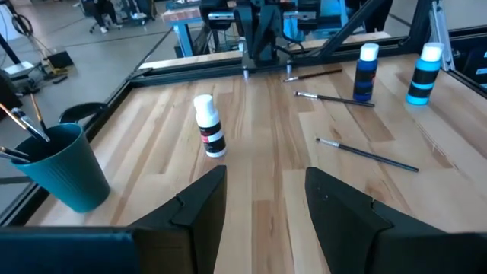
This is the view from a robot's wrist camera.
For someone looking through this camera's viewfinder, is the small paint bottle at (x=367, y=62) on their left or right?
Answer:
right
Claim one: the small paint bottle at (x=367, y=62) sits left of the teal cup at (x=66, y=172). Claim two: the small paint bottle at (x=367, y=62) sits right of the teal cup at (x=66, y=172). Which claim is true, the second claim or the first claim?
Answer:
the second claim
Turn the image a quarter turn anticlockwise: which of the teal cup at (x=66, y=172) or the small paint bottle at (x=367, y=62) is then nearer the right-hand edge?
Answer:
the teal cup
